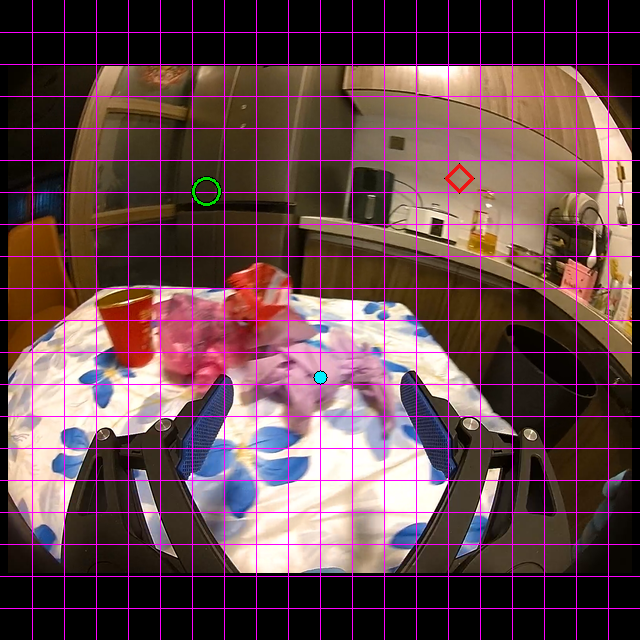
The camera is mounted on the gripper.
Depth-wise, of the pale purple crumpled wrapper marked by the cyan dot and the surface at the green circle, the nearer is the pale purple crumpled wrapper marked by the cyan dot.
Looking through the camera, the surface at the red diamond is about 1.002 metres away.
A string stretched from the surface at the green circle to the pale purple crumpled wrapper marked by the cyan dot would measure 1.038 metres.
